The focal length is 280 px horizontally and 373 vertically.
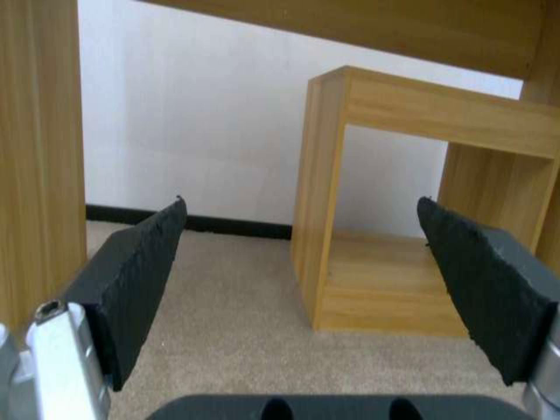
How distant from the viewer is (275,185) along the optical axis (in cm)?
121.1

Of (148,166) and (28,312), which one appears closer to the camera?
(28,312)

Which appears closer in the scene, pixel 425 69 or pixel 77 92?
pixel 77 92

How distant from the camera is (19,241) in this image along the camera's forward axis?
1.971ft

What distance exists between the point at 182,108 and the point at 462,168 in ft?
3.503

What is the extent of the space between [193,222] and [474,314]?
1.169m

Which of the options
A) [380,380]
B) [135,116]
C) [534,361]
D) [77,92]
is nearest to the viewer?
[534,361]

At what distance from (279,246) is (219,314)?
46.5 cm

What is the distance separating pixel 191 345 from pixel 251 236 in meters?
0.597

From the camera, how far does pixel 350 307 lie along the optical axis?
2.478 feet

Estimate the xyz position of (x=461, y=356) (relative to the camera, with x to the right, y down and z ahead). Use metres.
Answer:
(0.477, 0.292, 0.737)

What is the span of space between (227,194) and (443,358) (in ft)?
2.827

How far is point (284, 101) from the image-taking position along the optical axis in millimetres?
1151

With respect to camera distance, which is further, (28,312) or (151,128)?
(151,128)

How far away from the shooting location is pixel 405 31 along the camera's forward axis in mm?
854

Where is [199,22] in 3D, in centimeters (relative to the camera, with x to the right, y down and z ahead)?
(-29.5, -51.8, 105.0)

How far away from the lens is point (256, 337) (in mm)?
703

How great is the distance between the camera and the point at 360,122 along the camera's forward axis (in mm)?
661

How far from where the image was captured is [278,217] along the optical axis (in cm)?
123.8

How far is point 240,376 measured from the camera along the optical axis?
597mm

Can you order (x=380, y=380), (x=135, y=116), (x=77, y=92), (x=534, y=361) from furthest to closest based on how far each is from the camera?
1. (x=135, y=116)
2. (x=77, y=92)
3. (x=380, y=380)
4. (x=534, y=361)

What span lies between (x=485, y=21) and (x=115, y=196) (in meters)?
1.384

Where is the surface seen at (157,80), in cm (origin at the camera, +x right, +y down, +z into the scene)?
(-46.4, -36.6, 107.9)
